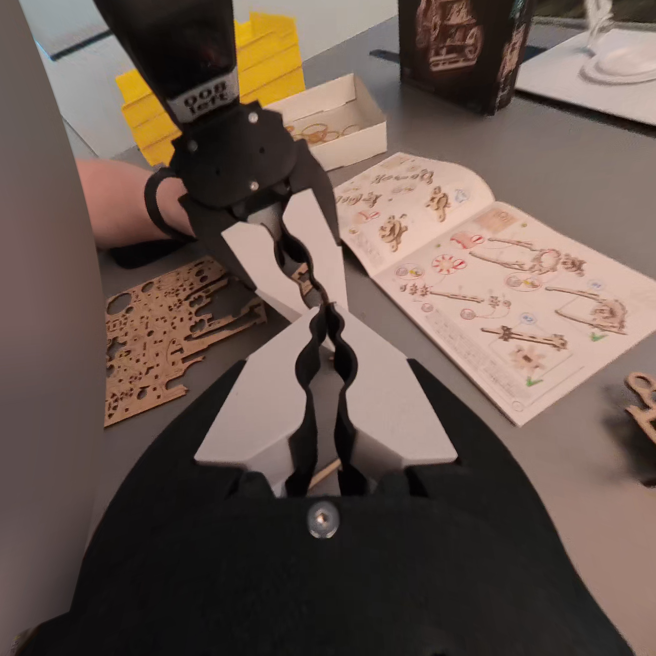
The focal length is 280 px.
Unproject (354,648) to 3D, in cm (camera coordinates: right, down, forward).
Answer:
(0.4, 4.3, 3.7)

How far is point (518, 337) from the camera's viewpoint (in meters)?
0.19

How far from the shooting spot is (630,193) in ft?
0.76

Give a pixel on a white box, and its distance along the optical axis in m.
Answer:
(333,124), 0.419 m

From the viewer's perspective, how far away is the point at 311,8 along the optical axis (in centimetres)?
214.6

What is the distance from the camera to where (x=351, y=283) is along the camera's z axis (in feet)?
0.83

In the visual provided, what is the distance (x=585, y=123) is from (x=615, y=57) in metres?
0.12

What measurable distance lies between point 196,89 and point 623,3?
12.245 feet

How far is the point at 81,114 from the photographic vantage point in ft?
6.56

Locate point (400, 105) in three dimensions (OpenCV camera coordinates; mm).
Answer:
(107, -328, 405)

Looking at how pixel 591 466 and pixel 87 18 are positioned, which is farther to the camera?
pixel 87 18

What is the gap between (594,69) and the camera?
32.0 centimetres

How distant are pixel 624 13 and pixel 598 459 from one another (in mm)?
3557

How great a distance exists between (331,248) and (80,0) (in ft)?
9.68

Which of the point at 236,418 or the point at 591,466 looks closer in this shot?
the point at 236,418

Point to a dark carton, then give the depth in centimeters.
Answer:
(461,53), 32.4 centimeters

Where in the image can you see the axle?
(301, 276)

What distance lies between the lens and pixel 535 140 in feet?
0.96

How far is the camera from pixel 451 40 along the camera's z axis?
0.33 m

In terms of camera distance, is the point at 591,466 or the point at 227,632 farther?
the point at 591,466
